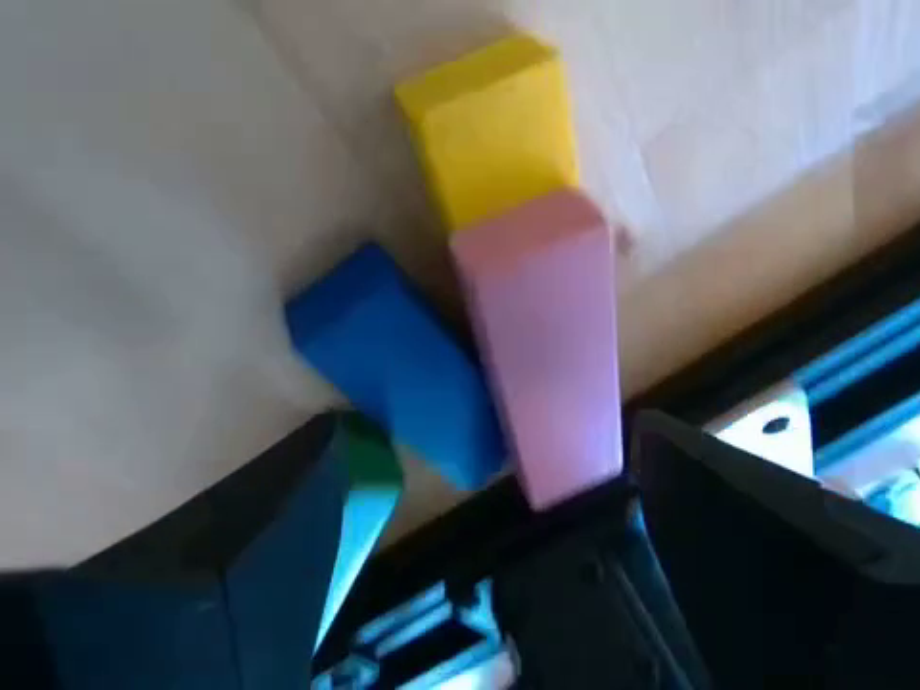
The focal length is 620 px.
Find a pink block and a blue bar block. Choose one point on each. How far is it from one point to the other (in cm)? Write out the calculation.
Pink block: at (533, 257), depth ≈ 9.9 cm
Blue bar block: at (368, 334), depth ≈ 11.8 cm
Offset across the image ≈ 3.0 cm
Depth offset = 11.8 - 9.9 = 1.9 cm
Total distance = sqrt(offset across the image^2 + depth offset^2) = sqrt(3.0^2 + 1.9^2) = 3.6 cm
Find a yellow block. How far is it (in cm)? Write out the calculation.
Pixel: (487, 104)
Opposite edges: (468, 54), (524, 201)
Apparent size = sqrt((524 - 468)^2 + (201 - 54)^2) = 157 px
True size ≈ 2.6 cm
Depth = focal length * true size / apparent size = 620 * 2.6 / 157 = 10.3 cm
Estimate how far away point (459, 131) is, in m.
0.095
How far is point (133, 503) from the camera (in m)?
0.149
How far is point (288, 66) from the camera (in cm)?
9.7
